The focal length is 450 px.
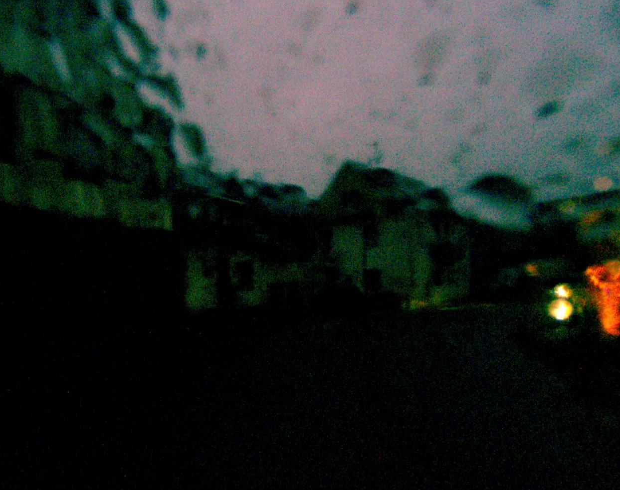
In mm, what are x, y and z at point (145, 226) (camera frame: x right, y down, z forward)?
(-3672, -422, 9677)

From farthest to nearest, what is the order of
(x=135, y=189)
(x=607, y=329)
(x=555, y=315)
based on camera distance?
(x=555, y=315) > (x=607, y=329) > (x=135, y=189)

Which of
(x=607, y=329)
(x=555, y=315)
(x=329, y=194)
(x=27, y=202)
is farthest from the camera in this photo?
(x=329, y=194)

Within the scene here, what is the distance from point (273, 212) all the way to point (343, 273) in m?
7.89

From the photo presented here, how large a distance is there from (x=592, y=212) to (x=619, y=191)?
9.36ft

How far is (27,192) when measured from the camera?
6.44m

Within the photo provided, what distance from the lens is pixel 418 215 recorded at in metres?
32.8

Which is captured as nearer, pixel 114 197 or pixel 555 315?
pixel 114 197

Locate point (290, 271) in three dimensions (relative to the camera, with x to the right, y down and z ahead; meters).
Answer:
(-1.30, 1.58, 26.44)

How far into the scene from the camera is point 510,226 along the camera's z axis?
57.0 metres

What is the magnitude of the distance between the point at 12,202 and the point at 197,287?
1204 centimetres

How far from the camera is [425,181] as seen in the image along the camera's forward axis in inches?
1702

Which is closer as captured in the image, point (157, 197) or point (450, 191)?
point (157, 197)

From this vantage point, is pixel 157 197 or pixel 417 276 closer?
pixel 157 197

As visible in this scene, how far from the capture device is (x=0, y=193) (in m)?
6.21

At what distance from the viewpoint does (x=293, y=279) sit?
26.9 m

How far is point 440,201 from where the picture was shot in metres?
36.6

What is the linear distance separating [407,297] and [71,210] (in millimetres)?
26932

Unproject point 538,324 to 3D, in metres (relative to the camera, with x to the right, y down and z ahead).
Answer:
(8.76, 3.24, 19.24)

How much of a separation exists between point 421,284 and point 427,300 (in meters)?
1.33

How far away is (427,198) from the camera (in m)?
36.4

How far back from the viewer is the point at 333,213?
35.6m

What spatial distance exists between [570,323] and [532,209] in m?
40.8
